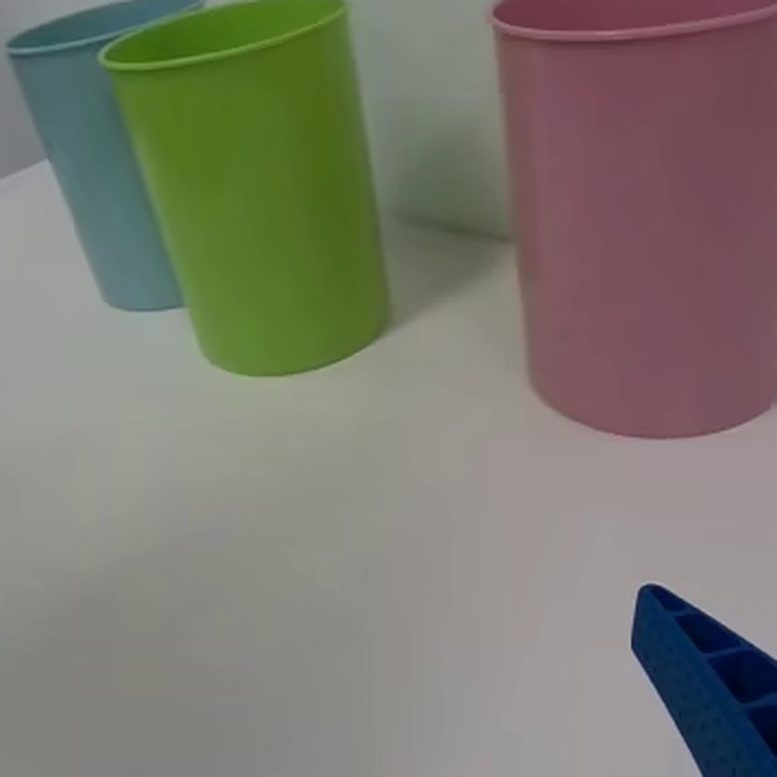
**If the hand sits mid-frame, which side of it, left or right, has more room to spare because of the light blue bin at 77,114?
[1] left
[2] right**
2

**To keep the lime green bin at 253,157 in view, which half of the photo should you cover, the right or left?
[1] right
[2] left**
1

